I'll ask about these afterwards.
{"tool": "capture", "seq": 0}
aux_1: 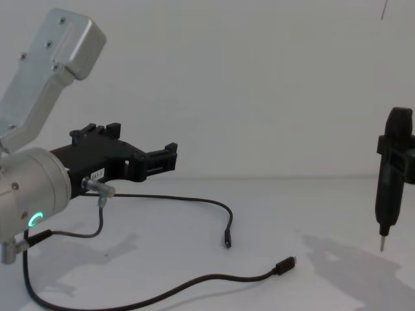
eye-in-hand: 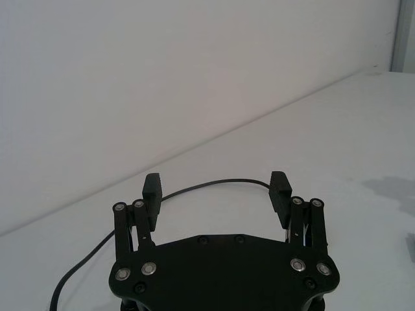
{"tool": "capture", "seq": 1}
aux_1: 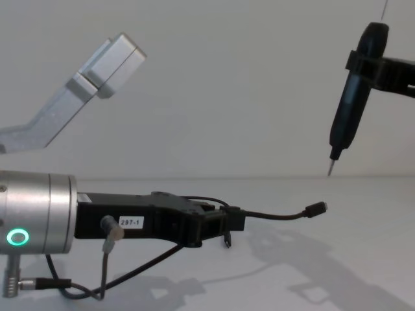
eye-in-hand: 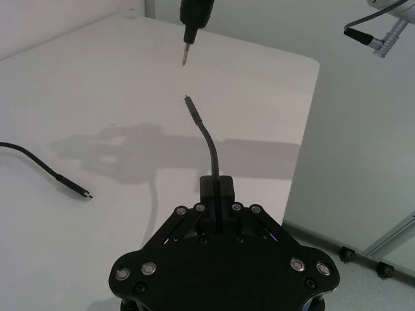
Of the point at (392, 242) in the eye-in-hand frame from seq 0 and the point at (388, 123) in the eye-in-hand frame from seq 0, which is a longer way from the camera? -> The point at (388, 123) in the eye-in-hand frame from seq 0.
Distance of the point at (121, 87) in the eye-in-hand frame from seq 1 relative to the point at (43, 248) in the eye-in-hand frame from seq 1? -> 0.262 m.
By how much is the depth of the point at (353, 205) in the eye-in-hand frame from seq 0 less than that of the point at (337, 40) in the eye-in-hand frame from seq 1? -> 0.284 m.
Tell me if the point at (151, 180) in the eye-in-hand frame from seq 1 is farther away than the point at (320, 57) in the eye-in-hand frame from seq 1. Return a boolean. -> False
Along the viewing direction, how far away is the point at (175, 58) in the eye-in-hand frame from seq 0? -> 0.447 m.
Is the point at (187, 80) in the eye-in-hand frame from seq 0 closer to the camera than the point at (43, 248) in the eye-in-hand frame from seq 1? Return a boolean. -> False
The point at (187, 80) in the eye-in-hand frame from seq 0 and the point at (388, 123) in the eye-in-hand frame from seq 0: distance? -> 0.371 m.
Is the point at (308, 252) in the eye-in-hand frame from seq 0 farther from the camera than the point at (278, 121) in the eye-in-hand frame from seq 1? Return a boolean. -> False
